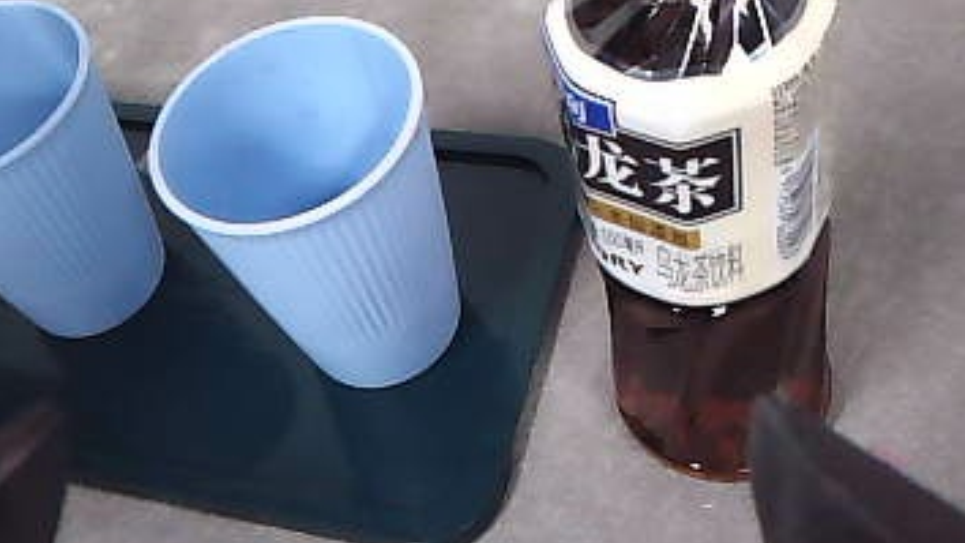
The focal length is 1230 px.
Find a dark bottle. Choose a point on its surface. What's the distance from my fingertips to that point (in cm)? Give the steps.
Where the fingertips would meet: pixel (416, 441), depth ~ 12.3 cm
Dark bottle: pixel (691, 154), depth ~ 25.3 cm
Ahead = object depth - fingertip depth = 25.3 - 12.3 = 13.0 cm
Right of the fingertips ~ 5.8 cm
Down from the fingertips ~ -2.8 cm
Total distance = sqrt(ahead**2 + right**2 + down**2) = sqrt(13.0**2 + 5.8**2 + (-2.8)**2) = 14.5 cm
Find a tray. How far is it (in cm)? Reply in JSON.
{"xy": [197, 427], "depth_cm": 41.3}
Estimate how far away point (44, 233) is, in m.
0.40
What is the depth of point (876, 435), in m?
0.36
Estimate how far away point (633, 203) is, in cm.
27.4
